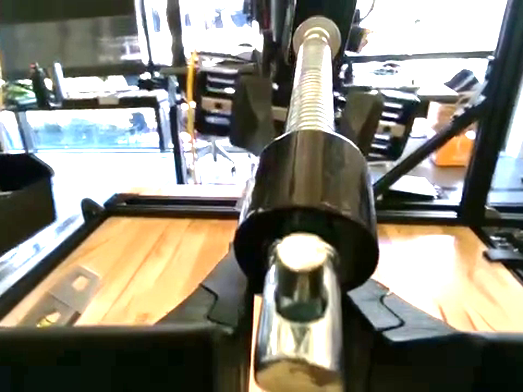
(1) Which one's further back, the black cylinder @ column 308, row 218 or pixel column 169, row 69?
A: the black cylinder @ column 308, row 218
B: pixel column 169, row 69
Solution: B
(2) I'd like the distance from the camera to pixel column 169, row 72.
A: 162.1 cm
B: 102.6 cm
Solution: B
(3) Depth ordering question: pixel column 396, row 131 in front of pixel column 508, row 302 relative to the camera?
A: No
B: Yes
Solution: B
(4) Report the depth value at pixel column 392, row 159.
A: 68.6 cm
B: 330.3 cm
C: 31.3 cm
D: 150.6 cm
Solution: C
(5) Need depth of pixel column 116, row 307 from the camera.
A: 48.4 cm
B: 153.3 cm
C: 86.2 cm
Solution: A
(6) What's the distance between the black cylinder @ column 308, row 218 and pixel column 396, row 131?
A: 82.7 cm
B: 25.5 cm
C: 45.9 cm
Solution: B
